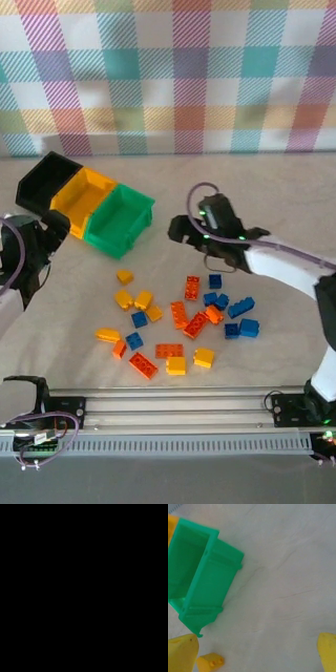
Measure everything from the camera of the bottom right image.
1. how much left or right till im lined up with the yellow brick at pixel column 211, row 662
A. right: 7.4cm
B. left: 7.4cm
B.
2. The yellow brick at pixel column 211, row 662 — depth?
A. 35.2cm
B. 22.8cm
B.
